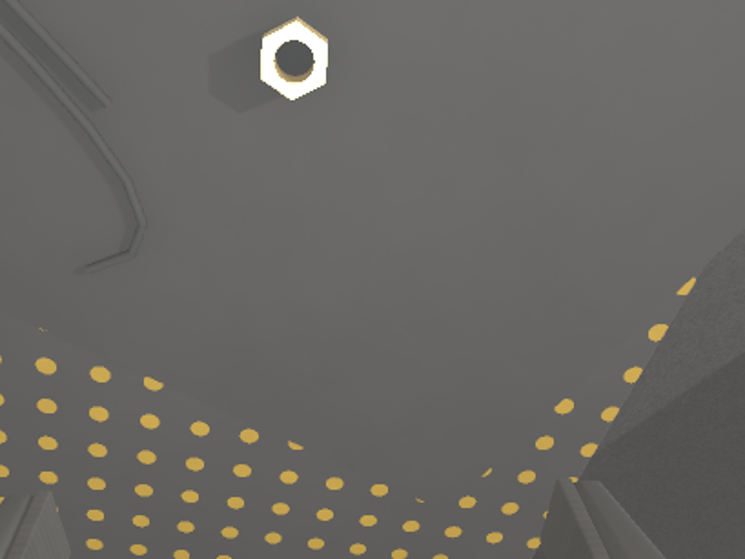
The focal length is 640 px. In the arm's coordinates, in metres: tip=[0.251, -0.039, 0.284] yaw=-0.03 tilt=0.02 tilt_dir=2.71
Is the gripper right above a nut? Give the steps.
Nut: at (279, 75)
Where the gripper would land: (311, 138)
Offset right in the picture: about -0.012 m
Offset up in the picture: about 0.029 m
Picture right, in the arm's axes = (cos(yaw), sin(yaw)) = (cos(-0.03), sin(-0.03)) = (1.000, -0.030)
Picture up, in the arm's axes = (-sin(yaw), cos(yaw)) = (0.030, 1.000)
Move = offset right * picture right + offset up * picture up = -0.012 * (1.000, -0.030) + 0.029 * (0.030, 1.000) = (-0.011, 0.029) m
New position = tip + move = (0.251, -0.039) + (-0.011, 0.029) = (0.240, -0.010) m
Length of the move = sqrt((-0.011)^2 + 0.029^2) = 0.031 m
Lined up (within 0.02 m)? 0.031 >= 0.02, so no
